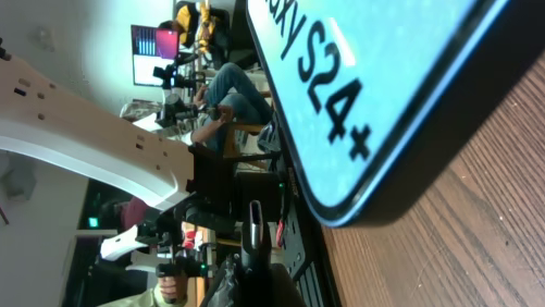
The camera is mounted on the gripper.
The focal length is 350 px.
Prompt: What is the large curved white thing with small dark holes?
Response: Part of a robot arm

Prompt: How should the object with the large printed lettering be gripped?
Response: Hold it gently by its side edges, without pressing on its front face.

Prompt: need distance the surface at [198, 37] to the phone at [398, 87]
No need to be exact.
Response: 316 centimeters

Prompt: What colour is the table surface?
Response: Brown

